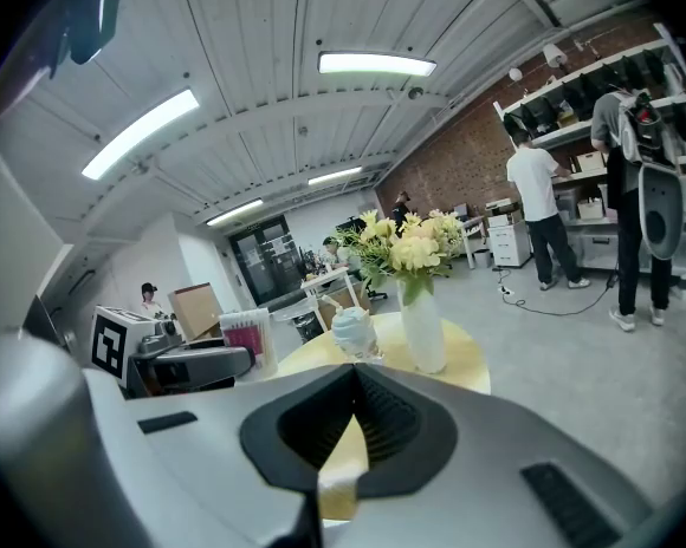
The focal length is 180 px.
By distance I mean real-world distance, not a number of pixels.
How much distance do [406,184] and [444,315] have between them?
3.64 m

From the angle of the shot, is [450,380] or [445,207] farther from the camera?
[445,207]

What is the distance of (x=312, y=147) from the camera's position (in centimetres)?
281.1

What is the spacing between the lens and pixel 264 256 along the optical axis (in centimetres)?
463.4

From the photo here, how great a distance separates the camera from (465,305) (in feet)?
5.50

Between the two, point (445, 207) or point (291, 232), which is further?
point (291, 232)

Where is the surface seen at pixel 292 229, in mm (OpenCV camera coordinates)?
(-1341, -1180, 4624)

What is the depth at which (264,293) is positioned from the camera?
468.5 centimetres

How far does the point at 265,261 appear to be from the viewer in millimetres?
4639

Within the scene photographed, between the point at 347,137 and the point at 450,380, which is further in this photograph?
the point at 347,137

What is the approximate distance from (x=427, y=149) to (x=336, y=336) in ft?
13.40

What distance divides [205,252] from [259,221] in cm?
168.3

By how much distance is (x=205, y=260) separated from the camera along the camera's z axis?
3328 mm

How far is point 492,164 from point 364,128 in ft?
7.27

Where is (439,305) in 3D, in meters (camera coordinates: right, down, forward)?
(1.139, 0.371, 1.923)

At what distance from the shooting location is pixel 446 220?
0.25 m

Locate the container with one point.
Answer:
(246, 336)

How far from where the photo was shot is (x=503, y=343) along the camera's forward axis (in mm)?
984
